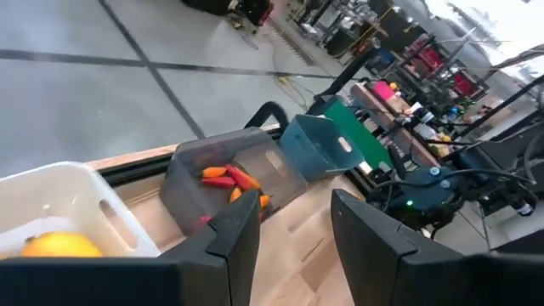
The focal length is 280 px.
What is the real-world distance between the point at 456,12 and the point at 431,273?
5349mm

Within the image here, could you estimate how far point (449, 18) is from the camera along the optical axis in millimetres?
4142

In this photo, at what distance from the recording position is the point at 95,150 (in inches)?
51.89

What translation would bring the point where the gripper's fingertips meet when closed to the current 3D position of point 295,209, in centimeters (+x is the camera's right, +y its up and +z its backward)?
(3.1, -8.4, -41.7)

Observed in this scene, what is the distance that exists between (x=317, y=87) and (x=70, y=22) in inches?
120.49

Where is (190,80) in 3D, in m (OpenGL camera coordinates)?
(-0.680, 0.618, -2.257)

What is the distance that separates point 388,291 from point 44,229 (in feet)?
1.003

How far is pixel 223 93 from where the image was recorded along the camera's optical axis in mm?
2447

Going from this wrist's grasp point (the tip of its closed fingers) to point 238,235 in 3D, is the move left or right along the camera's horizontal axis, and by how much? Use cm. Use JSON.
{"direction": "left", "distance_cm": 1.9}

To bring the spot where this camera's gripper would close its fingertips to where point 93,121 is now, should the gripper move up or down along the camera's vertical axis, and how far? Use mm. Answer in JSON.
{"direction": "up", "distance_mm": 193}

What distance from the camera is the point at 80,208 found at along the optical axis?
0.844ft

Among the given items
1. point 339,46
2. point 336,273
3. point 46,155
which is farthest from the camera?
point 339,46

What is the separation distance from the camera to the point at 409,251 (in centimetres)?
6.0

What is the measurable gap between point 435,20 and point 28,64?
16.318 ft

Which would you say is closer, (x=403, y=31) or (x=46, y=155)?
(x=46, y=155)

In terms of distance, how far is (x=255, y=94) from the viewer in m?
2.812

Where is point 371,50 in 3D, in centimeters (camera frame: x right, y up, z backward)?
(119.5, 128.8, -336.3)

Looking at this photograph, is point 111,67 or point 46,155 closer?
point 46,155

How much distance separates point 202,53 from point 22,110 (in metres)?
1.699

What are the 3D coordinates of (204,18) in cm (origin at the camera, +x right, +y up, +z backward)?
(-82.8, 164.2, -327.5)

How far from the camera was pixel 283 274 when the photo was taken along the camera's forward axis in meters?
0.408

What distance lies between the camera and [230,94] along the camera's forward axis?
2.511 metres

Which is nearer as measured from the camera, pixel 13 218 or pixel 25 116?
pixel 13 218

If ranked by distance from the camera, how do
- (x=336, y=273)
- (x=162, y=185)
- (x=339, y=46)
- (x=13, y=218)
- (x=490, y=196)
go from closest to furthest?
1. (x=13, y=218)
2. (x=162, y=185)
3. (x=336, y=273)
4. (x=490, y=196)
5. (x=339, y=46)

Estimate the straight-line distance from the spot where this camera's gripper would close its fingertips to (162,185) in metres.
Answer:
0.292

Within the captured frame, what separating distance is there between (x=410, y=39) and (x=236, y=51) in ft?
9.708

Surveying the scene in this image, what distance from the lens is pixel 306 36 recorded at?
558.9 centimetres
